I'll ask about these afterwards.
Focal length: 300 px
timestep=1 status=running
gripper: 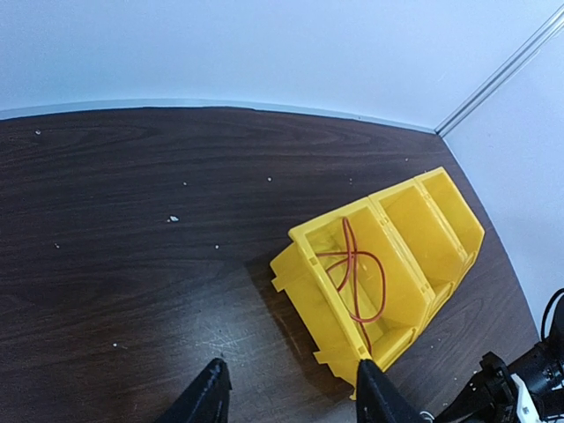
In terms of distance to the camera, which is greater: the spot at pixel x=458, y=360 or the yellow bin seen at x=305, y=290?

the spot at pixel x=458, y=360

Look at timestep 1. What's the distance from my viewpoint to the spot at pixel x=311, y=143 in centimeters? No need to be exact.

46 cm

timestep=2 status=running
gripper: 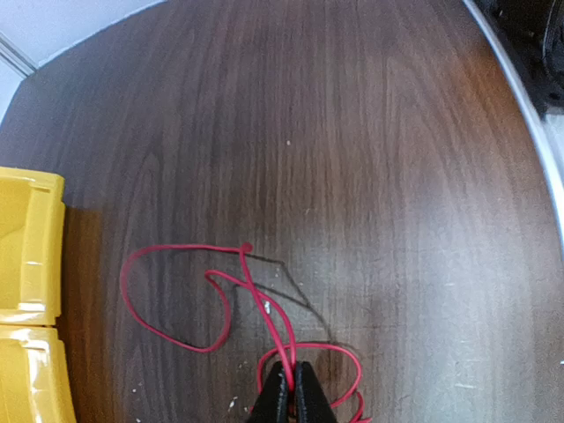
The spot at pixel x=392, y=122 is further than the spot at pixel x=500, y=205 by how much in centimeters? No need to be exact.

3 cm

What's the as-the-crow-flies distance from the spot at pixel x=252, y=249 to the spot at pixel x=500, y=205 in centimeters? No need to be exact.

15 cm

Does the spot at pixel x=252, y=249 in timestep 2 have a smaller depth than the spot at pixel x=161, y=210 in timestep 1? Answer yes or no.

yes

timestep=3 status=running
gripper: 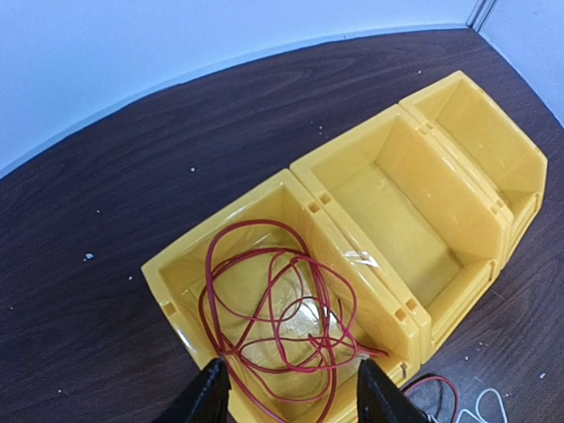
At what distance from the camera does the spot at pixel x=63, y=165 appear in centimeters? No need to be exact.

28 cm

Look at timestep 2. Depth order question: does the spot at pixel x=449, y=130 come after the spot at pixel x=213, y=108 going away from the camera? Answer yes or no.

no

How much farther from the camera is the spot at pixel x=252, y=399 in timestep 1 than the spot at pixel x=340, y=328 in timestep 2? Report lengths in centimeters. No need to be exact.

10 cm

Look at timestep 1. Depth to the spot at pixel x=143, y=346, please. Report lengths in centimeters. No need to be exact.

22 cm

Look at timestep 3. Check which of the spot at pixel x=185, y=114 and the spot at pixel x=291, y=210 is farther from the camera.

the spot at pixel x=185, y=114

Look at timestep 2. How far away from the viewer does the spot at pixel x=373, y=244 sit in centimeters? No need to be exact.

16 cm

